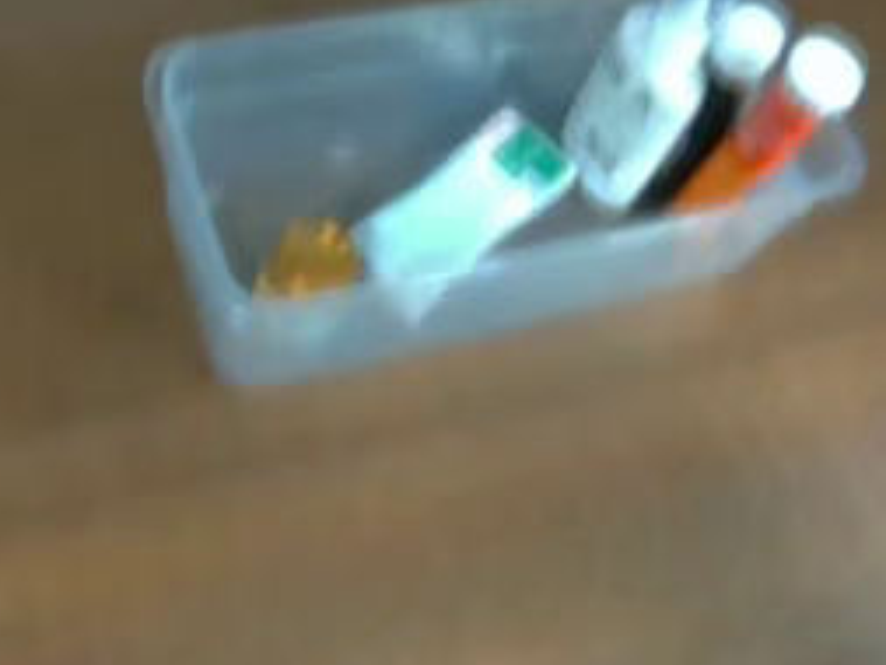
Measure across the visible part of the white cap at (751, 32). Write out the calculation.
Actual span ≈ 4.1 cm
Opposite edges: (728, 79), (765, 4)
Span in pixels = √((765 − 728)² + (79 − 4)²) = 84 px
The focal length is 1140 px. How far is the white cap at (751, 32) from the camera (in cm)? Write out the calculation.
Depth = focal length × actual span ÷ span in pixels = 1140 × 4.1 ÷ 84 = 55.6 cm
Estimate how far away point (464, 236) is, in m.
0.544
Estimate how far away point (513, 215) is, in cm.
55.7
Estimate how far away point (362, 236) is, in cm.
53.3
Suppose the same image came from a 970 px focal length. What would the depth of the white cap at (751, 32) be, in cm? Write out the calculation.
Depth = focal length × actual span ÷ span in pixels = 970 × 4.1 ÷ 84 = 47.3 cm
